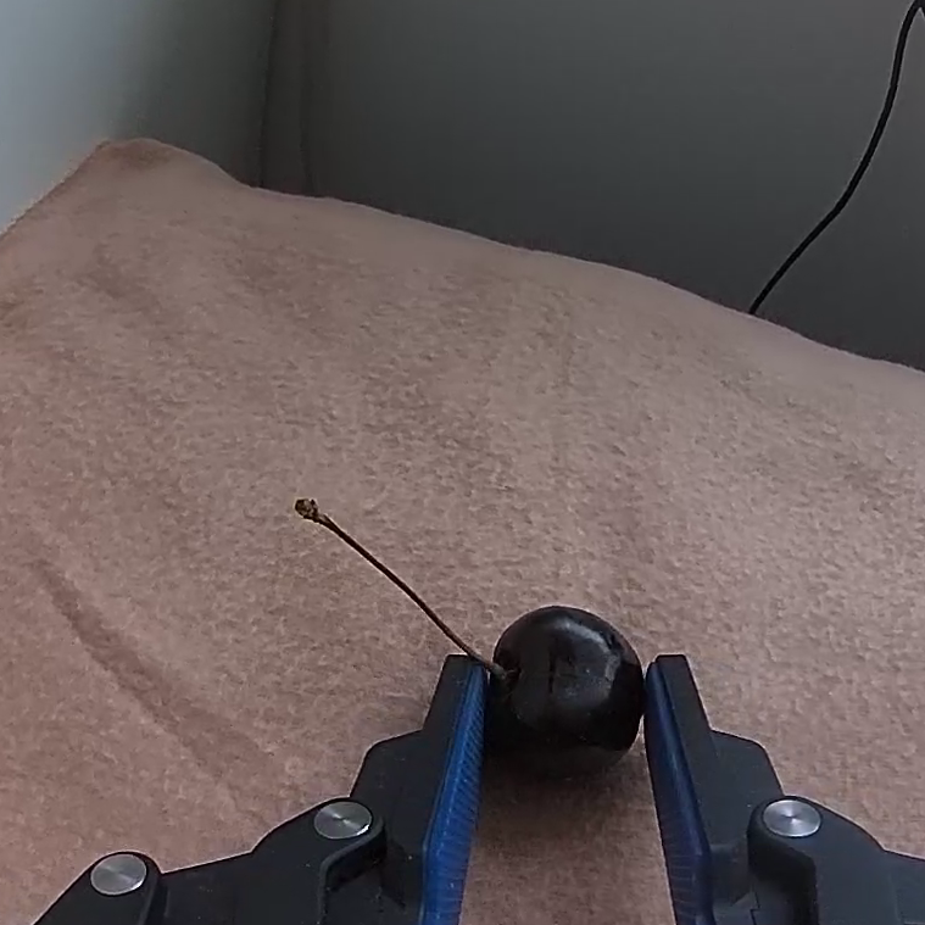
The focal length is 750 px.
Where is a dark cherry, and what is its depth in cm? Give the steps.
Location: (564, 695)
Edge pixels: (492, 678), (643, 681)
Apparent size = √((643 − 492)² + (681 − 678)²) = 151 px
Real size ≈ 2.4 cm
Depth = focal length × real size / apparent size = 750 × 2.4 / 151 = 11.9 cm
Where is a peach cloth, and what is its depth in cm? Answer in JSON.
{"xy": [217, 407], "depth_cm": 14.4}
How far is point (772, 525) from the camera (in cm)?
16.8
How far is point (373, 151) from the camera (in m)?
0.33
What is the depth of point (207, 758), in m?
0.10
